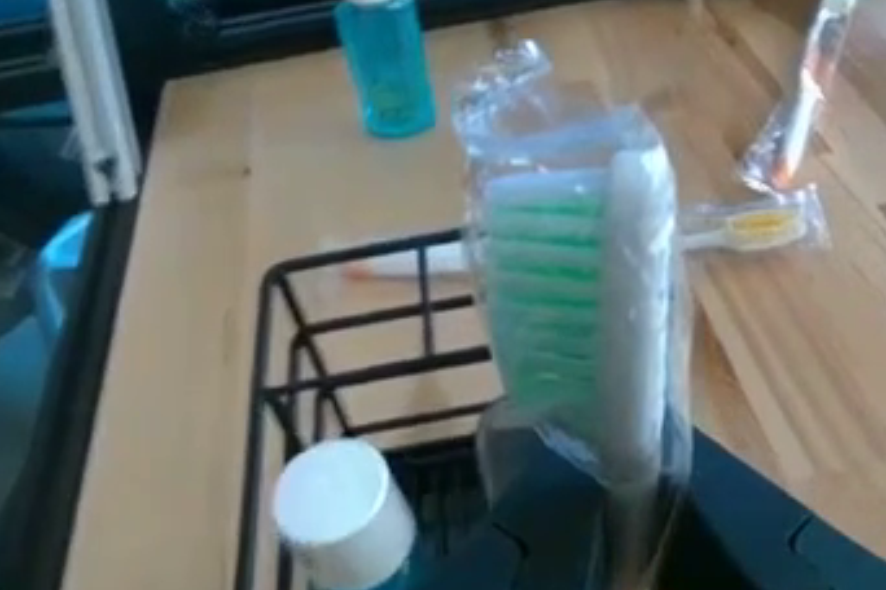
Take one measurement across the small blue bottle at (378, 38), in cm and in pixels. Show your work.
Actual size ~ 3.6 cm
Opposite edges: (343, 46), (419, 30)
Size in pixels = sqrt((419 - 343)**2 + (46 - 30)**2) = 78 px
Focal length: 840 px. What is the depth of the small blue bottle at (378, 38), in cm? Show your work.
Depth = focal length * actual size / size in pixels = 840 * 3.6 / 78 = 38.8 cm
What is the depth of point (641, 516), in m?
0.09
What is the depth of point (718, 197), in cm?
36.2
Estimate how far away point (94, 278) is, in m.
0.36
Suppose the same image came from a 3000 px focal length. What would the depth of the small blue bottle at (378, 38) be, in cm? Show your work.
Depth = focal length * actual size / size in pixels = 3000 * 3.6 / 78 = 138.5 cm
